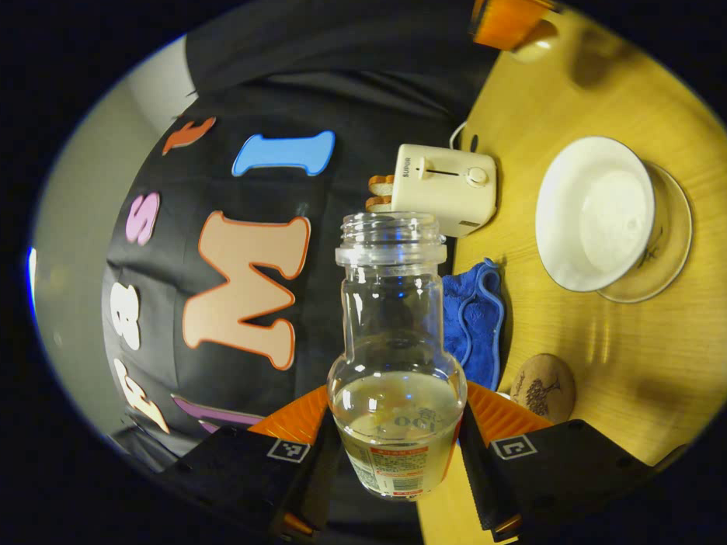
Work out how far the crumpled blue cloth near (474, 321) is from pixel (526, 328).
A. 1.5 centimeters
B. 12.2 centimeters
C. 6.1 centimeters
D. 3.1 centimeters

C

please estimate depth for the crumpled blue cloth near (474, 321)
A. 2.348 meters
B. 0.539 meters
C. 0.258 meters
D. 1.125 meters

C

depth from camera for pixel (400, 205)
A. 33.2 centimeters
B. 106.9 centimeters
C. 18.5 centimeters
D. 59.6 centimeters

A

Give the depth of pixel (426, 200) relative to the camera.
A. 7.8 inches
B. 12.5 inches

B

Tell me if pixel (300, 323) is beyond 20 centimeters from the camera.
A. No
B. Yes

B

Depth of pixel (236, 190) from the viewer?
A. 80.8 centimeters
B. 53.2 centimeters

B

